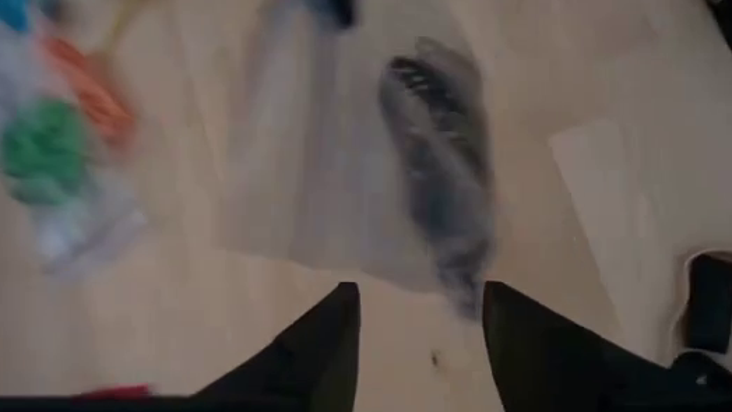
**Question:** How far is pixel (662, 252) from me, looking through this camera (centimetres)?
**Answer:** Estimated at 27.4 centimetres.

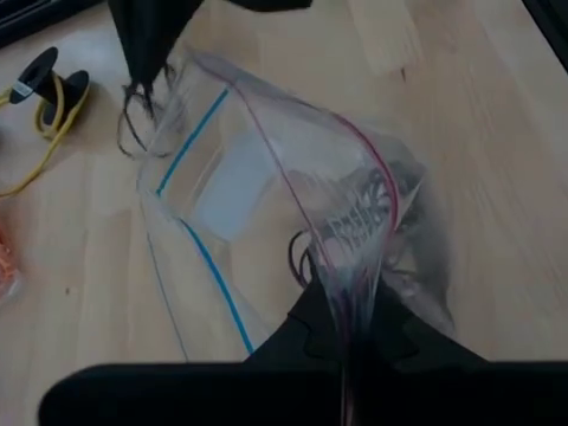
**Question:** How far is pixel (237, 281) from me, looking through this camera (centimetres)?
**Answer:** Estimated at 26.1 centimetres.

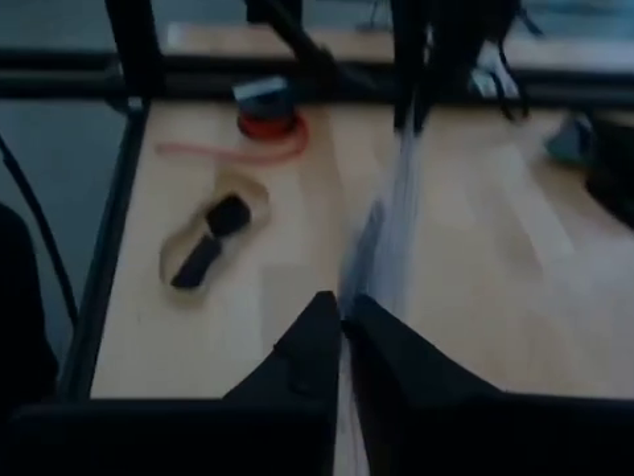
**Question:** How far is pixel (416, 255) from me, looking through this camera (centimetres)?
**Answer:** Estimated at 39.2 centimetres.

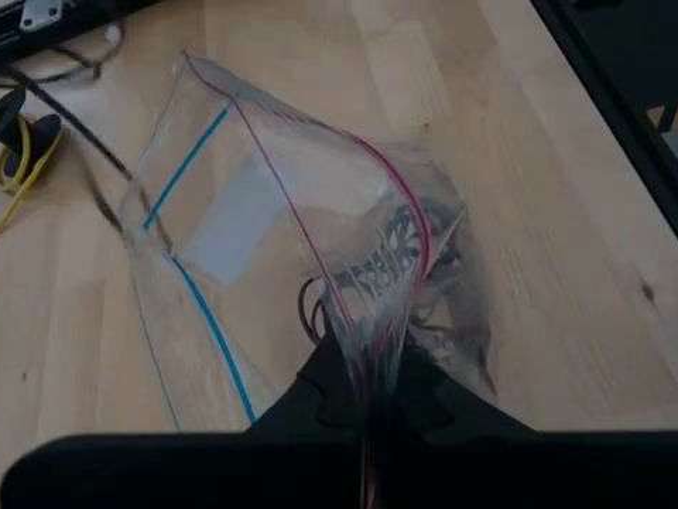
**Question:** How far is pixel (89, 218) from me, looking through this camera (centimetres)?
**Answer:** Estimated at 33.8 centimetres.

